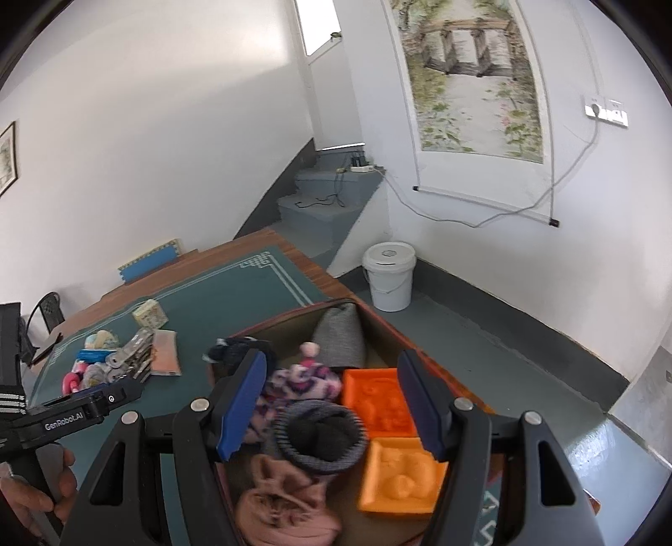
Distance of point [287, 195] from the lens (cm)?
213.3 cm, roughly.
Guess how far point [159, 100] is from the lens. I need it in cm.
Point [159, 100] sits about 124.0 cm away.
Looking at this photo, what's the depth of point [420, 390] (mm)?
I'd say 83 mm.
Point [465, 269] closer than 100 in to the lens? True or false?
true
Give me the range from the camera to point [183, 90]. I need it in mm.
Maybe 1299 mm.
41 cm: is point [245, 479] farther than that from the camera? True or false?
false
